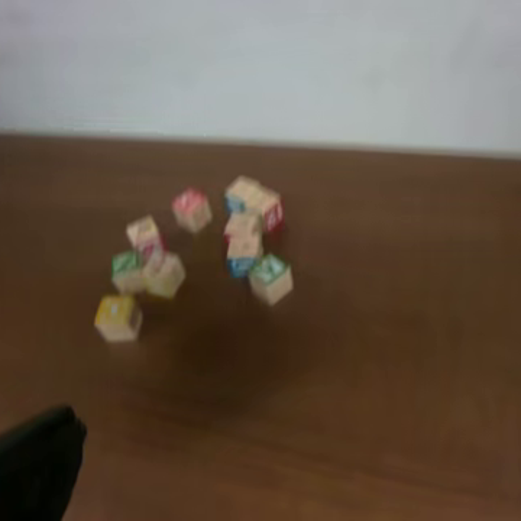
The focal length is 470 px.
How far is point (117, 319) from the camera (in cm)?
43.6
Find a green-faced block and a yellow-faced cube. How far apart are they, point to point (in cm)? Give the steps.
Green-faced block: at (126, 261), depth ≈ 48.4 cm
Yellow-faced cube: at (120, 311), depth ≈ 44.0 cm
Difference in the image plane ≈ 4.9 cm
Depth difference = 48.4 − 44.0 = 4.4 cm
Distance = √(difference in the image plane² + depth difference²) = √(4.9² + 4.4²) = 6.6 cm
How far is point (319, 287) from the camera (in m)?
0.476
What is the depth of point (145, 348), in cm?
44.5
